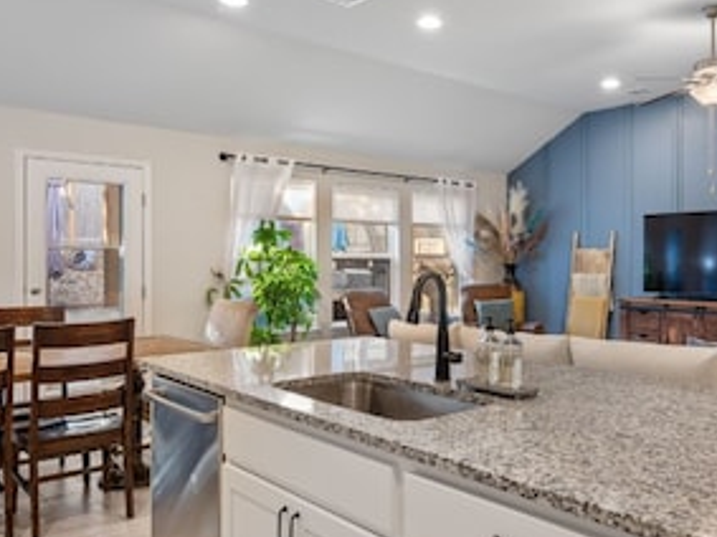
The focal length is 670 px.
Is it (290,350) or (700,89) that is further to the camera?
(700,89)

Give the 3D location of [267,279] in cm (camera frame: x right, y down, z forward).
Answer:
(-72, 10, 592)

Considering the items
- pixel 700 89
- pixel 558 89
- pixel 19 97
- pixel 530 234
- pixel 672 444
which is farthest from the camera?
pixel 530 234

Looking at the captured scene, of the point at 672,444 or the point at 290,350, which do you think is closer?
the point at 672,444

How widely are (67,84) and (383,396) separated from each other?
13.0 feet

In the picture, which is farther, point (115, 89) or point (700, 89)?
point (115, 89)

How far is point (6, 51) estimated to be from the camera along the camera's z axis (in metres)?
4.76

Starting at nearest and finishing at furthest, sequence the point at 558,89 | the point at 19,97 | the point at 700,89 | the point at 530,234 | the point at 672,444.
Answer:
the point at 672,444
the point at 700,89
the point at 19,97
the point at 558,89
the point at 530,234

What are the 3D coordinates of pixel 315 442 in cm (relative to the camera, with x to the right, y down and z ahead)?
(-9, 44, 175)

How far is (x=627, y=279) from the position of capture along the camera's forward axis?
6.85 meters

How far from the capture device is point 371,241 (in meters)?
7.42

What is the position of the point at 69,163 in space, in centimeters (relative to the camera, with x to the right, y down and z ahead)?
(-213, -81, 556)

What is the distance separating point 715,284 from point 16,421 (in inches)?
217

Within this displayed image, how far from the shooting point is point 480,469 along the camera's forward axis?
3.99 ft

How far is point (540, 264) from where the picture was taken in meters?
7.93

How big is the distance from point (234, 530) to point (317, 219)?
4901 millimetres

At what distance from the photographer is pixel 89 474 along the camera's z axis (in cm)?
393

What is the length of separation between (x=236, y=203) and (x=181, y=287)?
0.87 metres

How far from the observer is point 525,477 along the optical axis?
45.3 inches

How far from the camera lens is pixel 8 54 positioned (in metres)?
4.79

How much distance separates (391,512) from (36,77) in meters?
4.59

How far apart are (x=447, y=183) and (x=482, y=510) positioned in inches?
264

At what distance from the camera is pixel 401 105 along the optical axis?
6.31m
